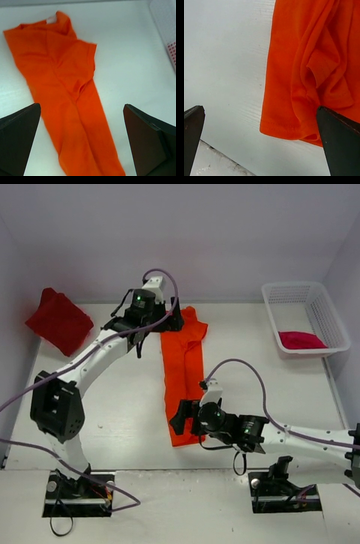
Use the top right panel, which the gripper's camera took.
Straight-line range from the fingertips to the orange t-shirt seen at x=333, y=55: 96 mm.
